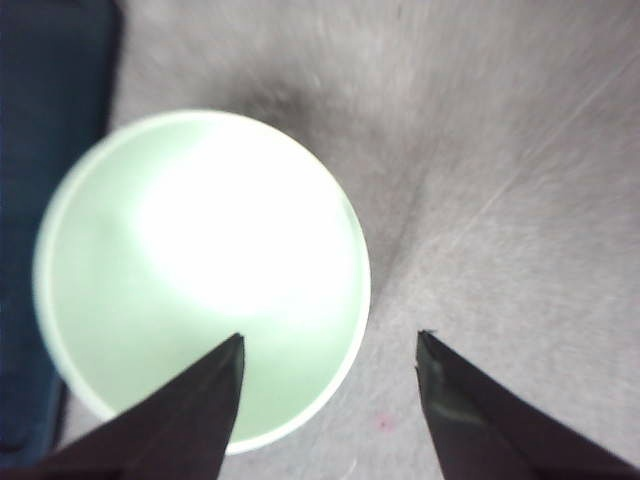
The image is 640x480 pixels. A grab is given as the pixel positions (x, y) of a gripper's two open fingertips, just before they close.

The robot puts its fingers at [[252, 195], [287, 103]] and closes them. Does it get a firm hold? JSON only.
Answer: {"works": true}

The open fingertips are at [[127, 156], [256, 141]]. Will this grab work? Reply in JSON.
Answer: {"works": false, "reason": "too_narrow"}

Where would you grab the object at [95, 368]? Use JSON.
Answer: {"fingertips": [[157, 90], [224, 207]]}

